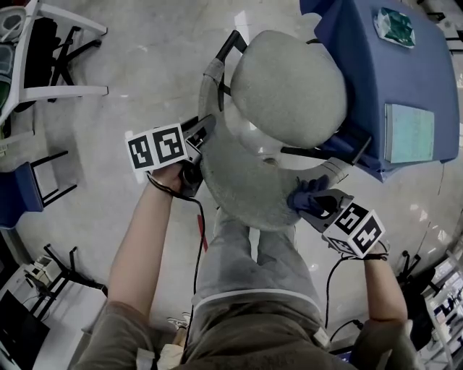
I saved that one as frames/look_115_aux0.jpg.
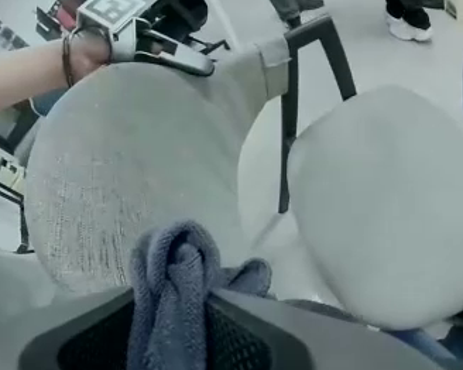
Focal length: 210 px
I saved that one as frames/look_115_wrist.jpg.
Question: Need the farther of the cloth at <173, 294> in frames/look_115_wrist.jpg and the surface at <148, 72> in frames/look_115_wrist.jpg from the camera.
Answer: the surface at <148, 72> in frames/look_115_wrist.jpg

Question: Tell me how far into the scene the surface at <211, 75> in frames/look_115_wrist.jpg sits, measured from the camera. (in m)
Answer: about 0.280m

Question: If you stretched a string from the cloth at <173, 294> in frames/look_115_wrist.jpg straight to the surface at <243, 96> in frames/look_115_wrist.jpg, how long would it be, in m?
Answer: about 0.351m

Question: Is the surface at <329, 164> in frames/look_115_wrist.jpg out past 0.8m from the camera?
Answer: nope

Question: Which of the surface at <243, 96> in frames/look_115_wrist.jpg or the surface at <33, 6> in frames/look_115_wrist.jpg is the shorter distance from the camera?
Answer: the surface at <243, 96> in frames/look_115_wrist.jpg

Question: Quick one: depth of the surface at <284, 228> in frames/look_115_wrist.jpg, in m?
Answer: about 0.846m

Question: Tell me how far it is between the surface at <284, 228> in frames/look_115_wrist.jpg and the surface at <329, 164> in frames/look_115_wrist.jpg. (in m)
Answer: about 0.485m

